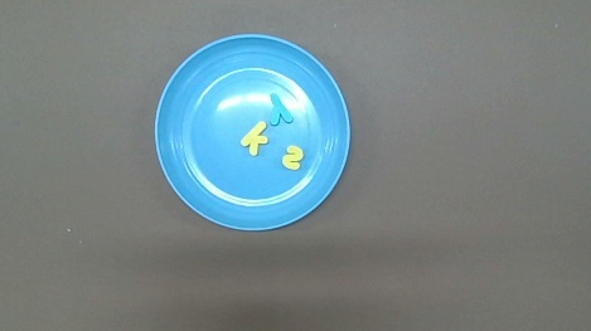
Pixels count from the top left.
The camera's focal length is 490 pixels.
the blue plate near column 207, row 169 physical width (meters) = 0.199
